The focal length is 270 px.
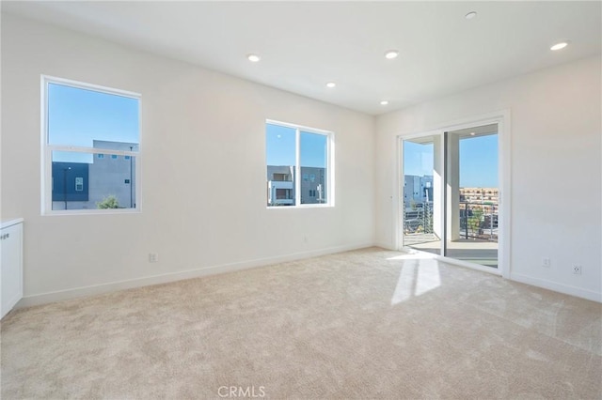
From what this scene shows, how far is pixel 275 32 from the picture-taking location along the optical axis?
2715 millimetres

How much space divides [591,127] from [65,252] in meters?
5.96

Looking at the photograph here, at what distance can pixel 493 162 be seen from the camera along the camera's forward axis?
3939mm

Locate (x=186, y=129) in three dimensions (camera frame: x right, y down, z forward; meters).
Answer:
(-1.49, -0.93, 3.49)

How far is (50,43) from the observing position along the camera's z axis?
271 cm

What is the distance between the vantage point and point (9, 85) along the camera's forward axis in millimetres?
2551

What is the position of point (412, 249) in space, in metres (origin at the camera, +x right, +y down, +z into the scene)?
(2.19, 0.97, 5.24)

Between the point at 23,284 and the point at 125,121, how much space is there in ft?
6.42

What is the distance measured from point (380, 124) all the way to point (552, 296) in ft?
12.9

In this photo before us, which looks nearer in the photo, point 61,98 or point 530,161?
point 61,98

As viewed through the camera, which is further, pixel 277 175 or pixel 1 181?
pixel 277 175

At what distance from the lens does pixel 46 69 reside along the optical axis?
8.86 feet

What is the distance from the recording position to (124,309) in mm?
2623

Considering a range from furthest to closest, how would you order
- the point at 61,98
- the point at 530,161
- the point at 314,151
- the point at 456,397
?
the point at 314,151 → the point at 530,161 → the point at 61,98 → the point at 456,397

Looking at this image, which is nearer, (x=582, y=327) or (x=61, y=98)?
(x=582, y=327)

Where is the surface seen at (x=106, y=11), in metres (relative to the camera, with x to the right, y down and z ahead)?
(-1.80, -1.75, 2.47)

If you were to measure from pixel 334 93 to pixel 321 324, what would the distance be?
3585mm

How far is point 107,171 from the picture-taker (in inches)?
122

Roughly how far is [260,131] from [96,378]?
337 centimetres

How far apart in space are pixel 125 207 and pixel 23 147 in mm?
1041

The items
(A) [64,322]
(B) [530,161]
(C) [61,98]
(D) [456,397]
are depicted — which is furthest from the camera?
(B) [530,161]

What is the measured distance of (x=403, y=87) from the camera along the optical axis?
4133mm

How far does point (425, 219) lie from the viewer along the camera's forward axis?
5230 mm
